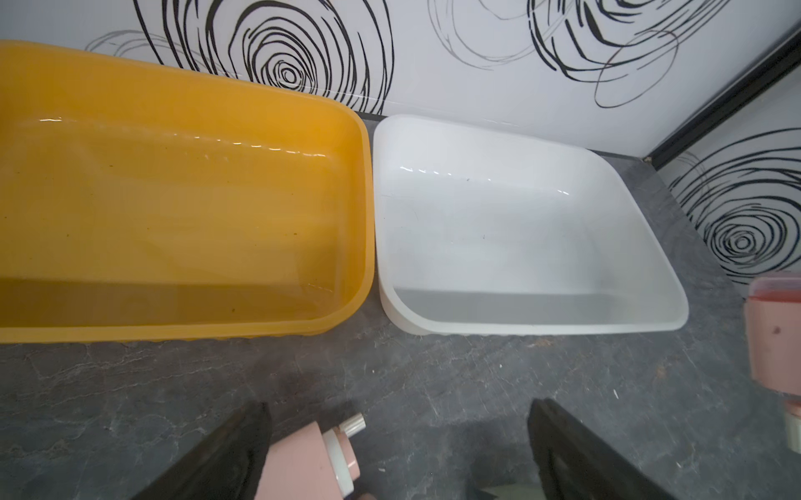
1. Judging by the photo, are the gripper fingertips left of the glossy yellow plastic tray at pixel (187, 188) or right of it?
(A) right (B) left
(A) right
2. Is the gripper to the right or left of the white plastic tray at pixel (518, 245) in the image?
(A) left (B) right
(A) left
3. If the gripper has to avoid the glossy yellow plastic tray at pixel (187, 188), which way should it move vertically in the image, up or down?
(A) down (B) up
(A) down
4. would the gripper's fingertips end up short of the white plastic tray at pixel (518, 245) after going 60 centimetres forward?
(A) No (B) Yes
(A) No
